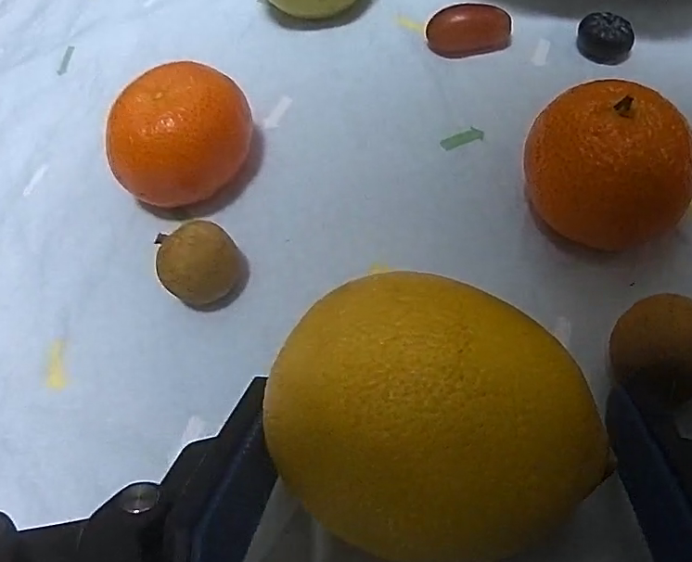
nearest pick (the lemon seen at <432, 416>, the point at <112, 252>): The lemon seen at <432, 416>
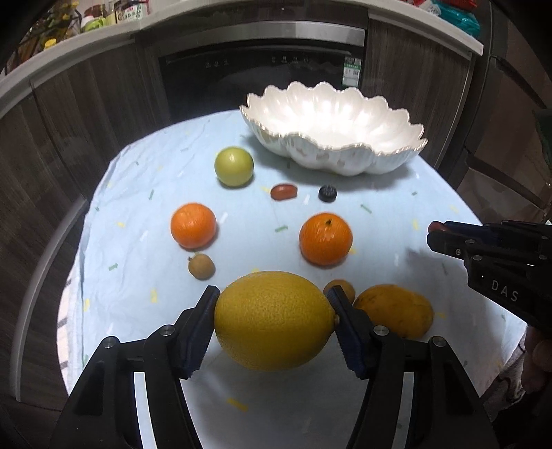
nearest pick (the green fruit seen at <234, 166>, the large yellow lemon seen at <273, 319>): The large yellow lemon
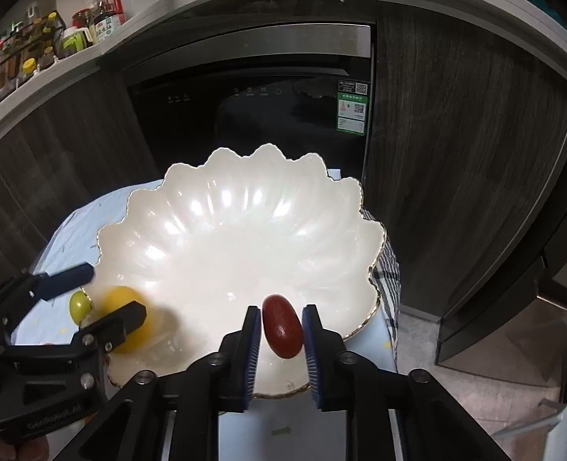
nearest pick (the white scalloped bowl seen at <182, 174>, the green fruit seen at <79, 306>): The green fruit
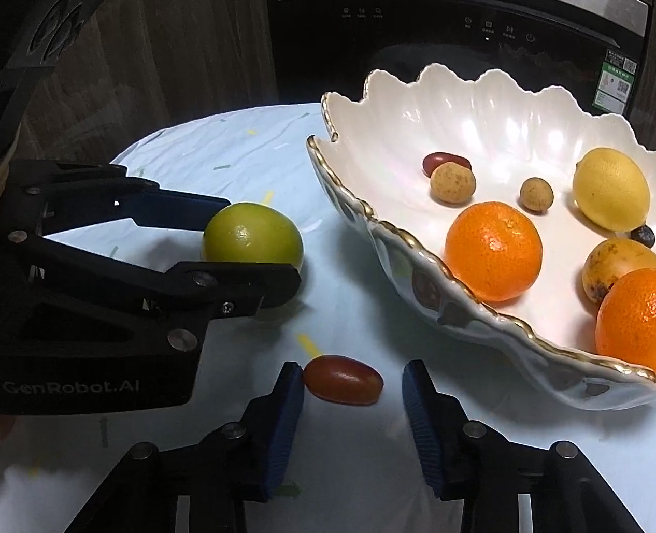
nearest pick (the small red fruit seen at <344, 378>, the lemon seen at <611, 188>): The small red fruit
